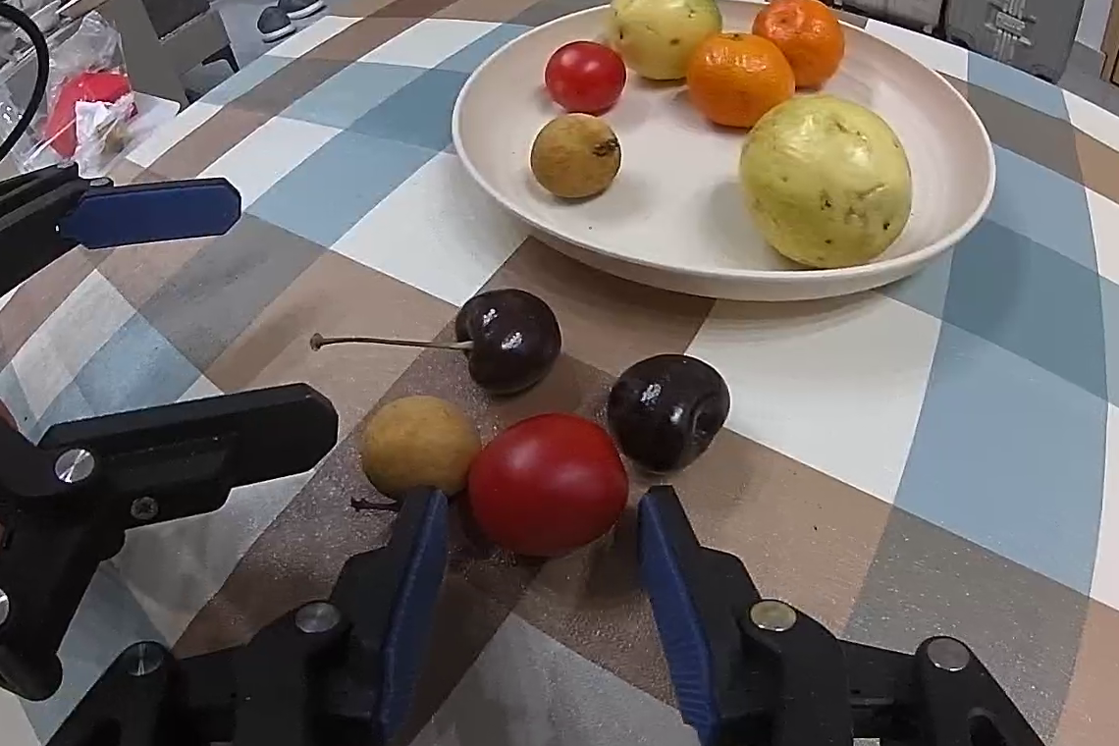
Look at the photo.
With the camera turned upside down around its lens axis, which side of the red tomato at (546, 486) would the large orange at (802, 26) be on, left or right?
Left
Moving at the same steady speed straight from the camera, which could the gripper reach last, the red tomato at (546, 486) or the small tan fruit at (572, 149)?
The small tan fruit
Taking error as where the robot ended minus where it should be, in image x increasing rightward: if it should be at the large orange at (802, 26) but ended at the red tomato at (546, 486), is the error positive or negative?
Negative
